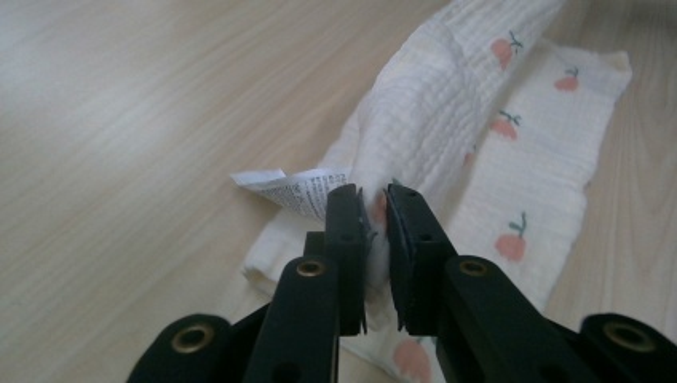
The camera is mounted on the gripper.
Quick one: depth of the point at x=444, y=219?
7.2 inches
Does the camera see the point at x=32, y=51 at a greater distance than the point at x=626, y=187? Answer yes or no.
yes
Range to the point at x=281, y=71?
10.0 inches
